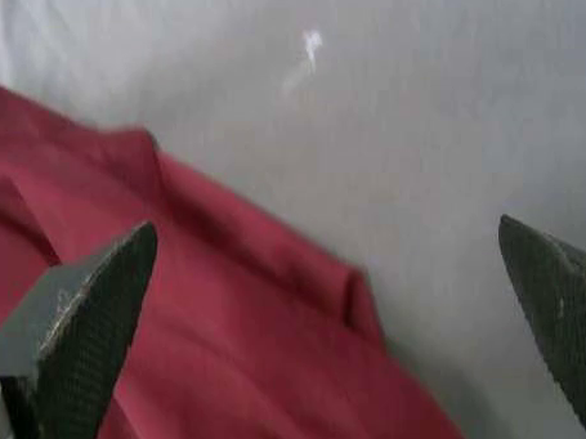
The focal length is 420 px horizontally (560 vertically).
Input: At what distance from the camera does the point at <488, 303> appear, in centimetres? Reply in plain English.
Output: Maybe 17.1 centimetres.
Input: Work out whether the point at <75, 218> or the point at <459, 268> is the more distant one. Reply in plain English.
Output: The point at <75, 218>.
Input: In terms of distance from the camera, does the point at <384, 412> exceed the point at <217, 218>?
Output: nope
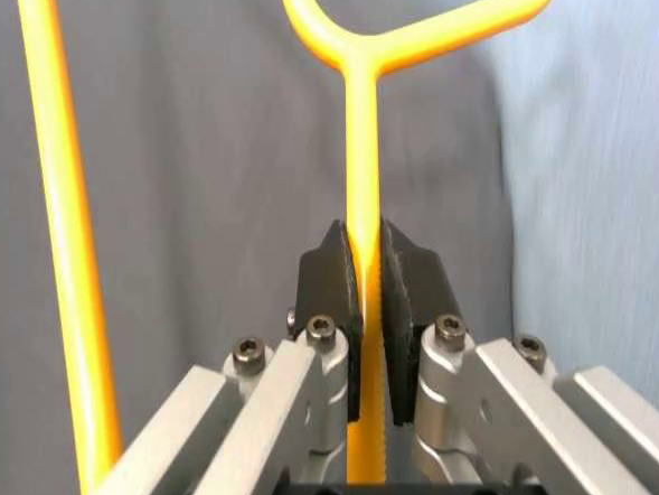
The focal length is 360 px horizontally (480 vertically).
Input: At what distance from the camera does the point at <413, 345> appear, in centimetres? Reply in plain English.
Output: Maybe 8.9 centimetres.
Input: Work out whether the point at <507, 257> or the point at <281, 380> is the more distant one. Reply in plain English.
Output: The point at <507, 257>.
Input: In terms of distance from the camera, does the point at <15, 343> exceed the point at <338, 310>?
Output: yep
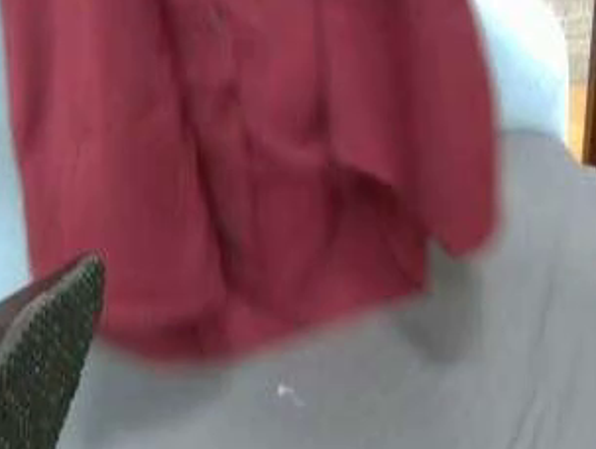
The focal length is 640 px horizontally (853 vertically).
Input: At what distance from the camera does the point at <591, 284> appear, in centimetres? Reply in plain English.
Output: Maybe 61.1 centimetres.
Input: Work out whether the point at <526, 369> or the point at <581, 211> is the more distant one. Reply in plain English.
Output: The point at <581, 211>.
